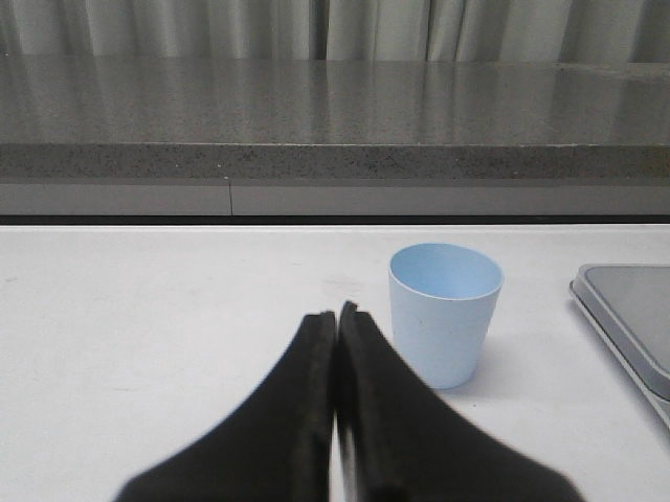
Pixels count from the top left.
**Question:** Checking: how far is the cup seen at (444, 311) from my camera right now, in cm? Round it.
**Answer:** 32 cm from the camera.

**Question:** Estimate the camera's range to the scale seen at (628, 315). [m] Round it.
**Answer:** Its depth is about 0.38 m.

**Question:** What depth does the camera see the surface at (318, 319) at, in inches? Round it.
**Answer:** The surface at (318, 319) sits about 5 in away.

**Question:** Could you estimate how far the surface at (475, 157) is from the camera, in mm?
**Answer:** About 552 mm from the camera.

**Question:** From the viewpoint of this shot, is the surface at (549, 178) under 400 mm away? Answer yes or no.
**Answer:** No.

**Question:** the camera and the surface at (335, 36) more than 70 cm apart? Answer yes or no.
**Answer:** Yes.

